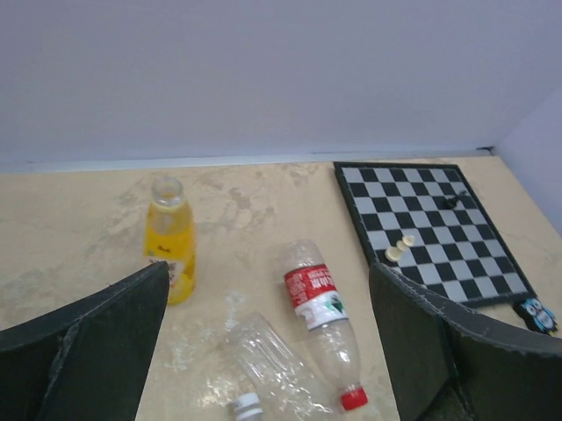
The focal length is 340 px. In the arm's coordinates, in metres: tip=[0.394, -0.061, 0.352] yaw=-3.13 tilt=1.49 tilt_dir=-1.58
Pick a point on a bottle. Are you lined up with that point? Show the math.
Bottle: pixel (317, 302)
Spot straight below the gripper: (208, 395)
Gap right in the picture ≈ 0.123 m
Gap up in the picture ≈ 0.107 m
Picture right, in the arm's axes = (cos(yaw), sin(yaw)) = (cos(-3.13), sin(-3.13)) = (-1.000, -0.012)
Picture up, in the arm's axes = (-sin(yaw), cos(yaw)) = (0.012, -1.000)
Move = gap right × picture right + gap up × picture up = 0.123 × (-1.000, -0.012) + 0.107 × (0.012, -1.000) = (-0.122, -0.108) m
Target = tip + move = (0.394, -0.061) + (-0.122, -0.108) = (0.272, -0.169) m
Distance to move = √((-0.122)² + (-0.108)²) = 0.163 m
Lined up (within 0.02 m)? 0.163 ≥ 0.02, so no
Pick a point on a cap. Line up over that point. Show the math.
Cap: pixel (356, 398)
Spot straight below the gripper: (208, 395)
Gap right in the picture ≈ 0.173 m
Gap up in the picture ≈ -0.004 m
Picture right, in the arm's axes = (cos(yaw), sin(yaw)) = (cos(-3.13), sin(-3.13)) = (-1.000, -0.012)
Picture up, in the arm's axes = (-sin(yaw), cos(yaw)) = (0.012, -1.000)
Move = gap right × picture right + gap up × picture up = 0.173 × (-1.000, -0.012) + (-0.004) × (0.012, -1.000) = (-0.173, 0.002) m
Target = tip + move = (0.394, -0.061) + (-0.173, 0.002) = (0.221, -0.059) m
Distance to move = √((-0.173)² + 0.002²) = 0.173 m
Lined up already (within 0.02 m)? 0.173 ≥ 0.02, so no
